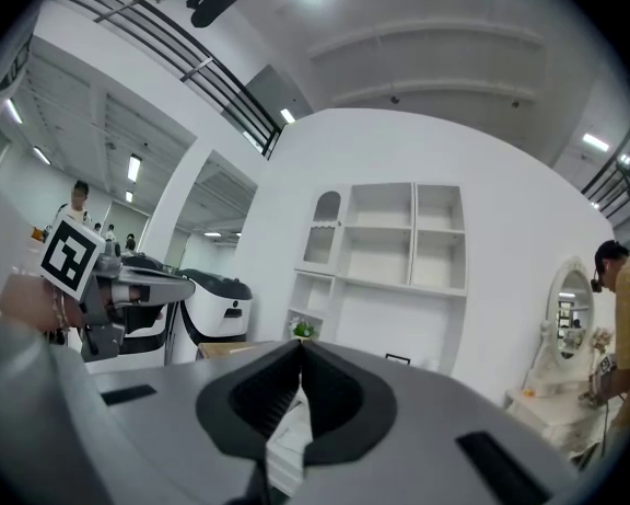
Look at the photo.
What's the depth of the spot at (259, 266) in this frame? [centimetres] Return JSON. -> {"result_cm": 159.6}
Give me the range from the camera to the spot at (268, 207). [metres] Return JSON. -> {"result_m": 1.829}
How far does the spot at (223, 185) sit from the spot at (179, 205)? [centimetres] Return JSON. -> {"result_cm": 144.3}
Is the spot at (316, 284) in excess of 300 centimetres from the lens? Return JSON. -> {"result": false}
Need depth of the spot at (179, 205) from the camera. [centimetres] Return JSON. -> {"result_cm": 129.0}
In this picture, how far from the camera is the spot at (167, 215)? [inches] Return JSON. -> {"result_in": 47.2}
